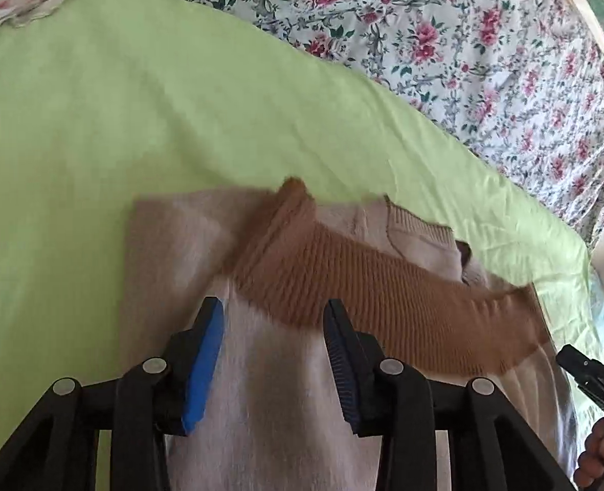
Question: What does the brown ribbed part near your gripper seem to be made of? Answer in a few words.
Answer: Knitted yarn fabric

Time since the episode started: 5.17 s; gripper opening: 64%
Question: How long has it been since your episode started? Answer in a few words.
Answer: 5.17 s

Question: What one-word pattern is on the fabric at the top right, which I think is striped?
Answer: Floral

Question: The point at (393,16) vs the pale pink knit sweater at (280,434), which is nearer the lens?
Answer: The pale pink knit sweater at (280,434)

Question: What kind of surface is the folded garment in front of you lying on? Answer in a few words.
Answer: A light green sheet

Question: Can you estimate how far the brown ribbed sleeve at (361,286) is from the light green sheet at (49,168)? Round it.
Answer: Approx. 20 centimetres

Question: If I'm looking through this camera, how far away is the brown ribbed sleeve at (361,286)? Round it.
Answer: Approx. 18 centimetres

